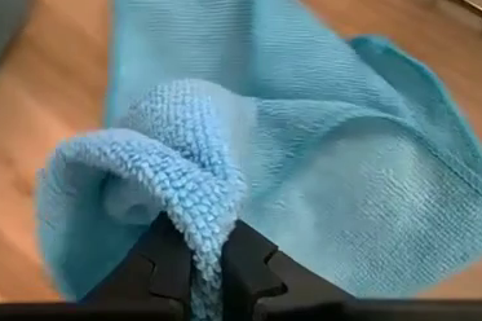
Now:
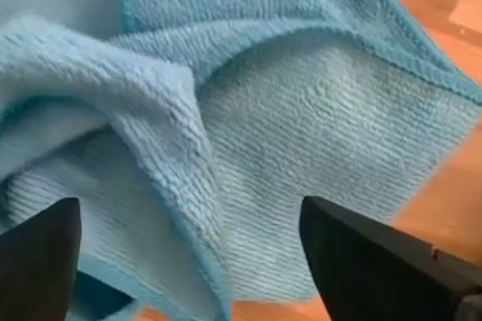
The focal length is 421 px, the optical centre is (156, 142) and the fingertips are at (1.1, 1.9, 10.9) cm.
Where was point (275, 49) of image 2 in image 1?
[360, 129]
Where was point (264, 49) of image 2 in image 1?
[352, 126]
